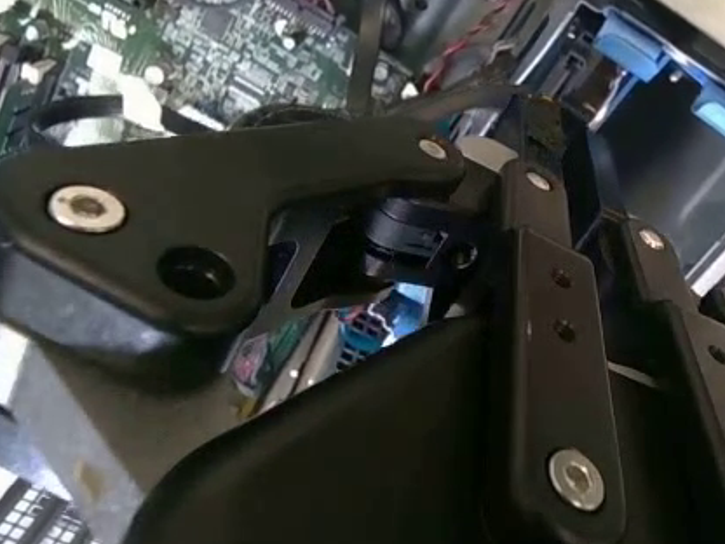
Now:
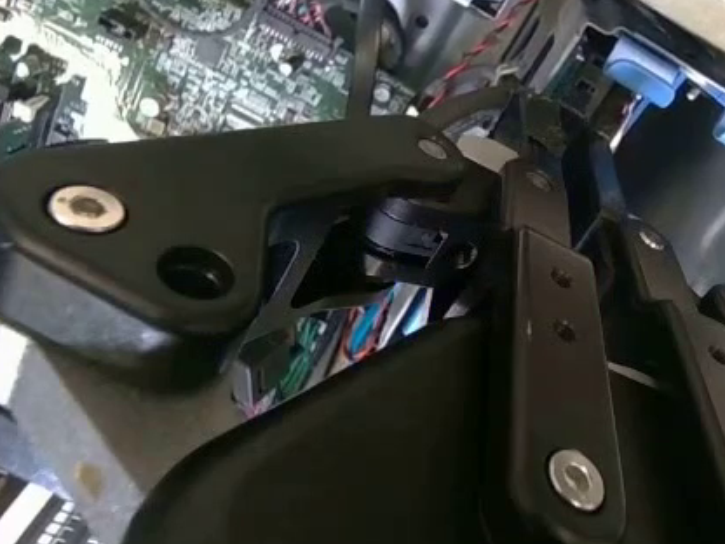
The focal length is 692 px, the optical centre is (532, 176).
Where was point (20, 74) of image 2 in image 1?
[29, 37]
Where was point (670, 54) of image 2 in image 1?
[654, 33]
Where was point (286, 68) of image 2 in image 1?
[289, 43]
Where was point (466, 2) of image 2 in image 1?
out of view
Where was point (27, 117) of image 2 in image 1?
[34, 79]
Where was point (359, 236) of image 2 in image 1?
on the gripper
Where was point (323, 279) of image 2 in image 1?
on the gripper
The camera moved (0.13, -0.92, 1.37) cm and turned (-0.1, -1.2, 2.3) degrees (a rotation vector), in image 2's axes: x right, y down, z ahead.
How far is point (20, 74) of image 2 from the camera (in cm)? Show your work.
Same point in image 1: (29, 37)
Lens distortion: too large to triangulate
Estimated depth ≈ 28.8 cm
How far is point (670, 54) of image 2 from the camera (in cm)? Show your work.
Same point in image 1: (654, 33)
Lens distortion: small
Without the rotation = (654, 33) rotated by (0.1, 1.2, -2.3) degrees = (663, 26)
Shift in y = 26 - 54 = -28 px
Pixels from centre = 26 - 176 = -150 px
Depth = (focal length × move down - pixels from centre × move ahead) / shift = (692 × (-0.92) - (-150) × 1.37) / (-28) = (-636.64 - (-205.5)) / (-28) = -431.14 / (-28) = 15.4 cm
